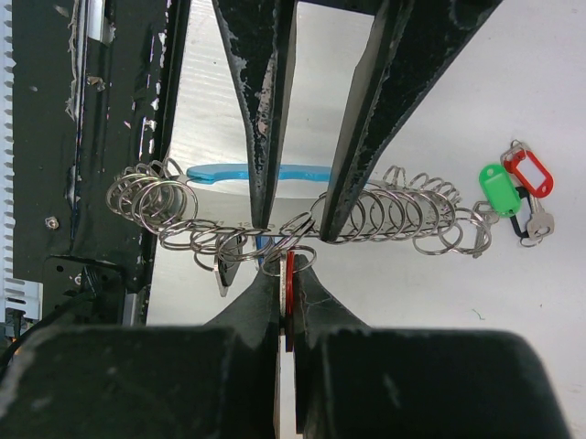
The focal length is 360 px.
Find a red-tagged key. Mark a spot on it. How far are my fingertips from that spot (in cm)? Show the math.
Where the fingertips would meet: pixel (288, 261), depth ≈ 14.9 cm
Red-tagged key: pixel (524, 165), depth ≈ 29.1 cm
Forward = object depth - fingertip depth = 29.1 - 14.9 = 14.2 cm
Right of the fingertips ≈ 19.2 cm
Down from the fingertips ≈ -6.3 cm
Straight-line distance = √(forward² + right² + down²) = √(14.2² + 19.2² + (-6.3)²) = 24.7 cm
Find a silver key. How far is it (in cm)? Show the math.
Pixel: (540, 226)
Edge pixels: (530, 217), (553, 217)
Span in pixels = 553 - 530 = 23 px
Physical span ≈ 2.0 cm
Depth = focal length × physical span / span in pixels = 360 × 2.0 / 23 = 31.3 cm
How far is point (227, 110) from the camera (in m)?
0.286
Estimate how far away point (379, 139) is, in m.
0.090
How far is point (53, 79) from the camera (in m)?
0.275
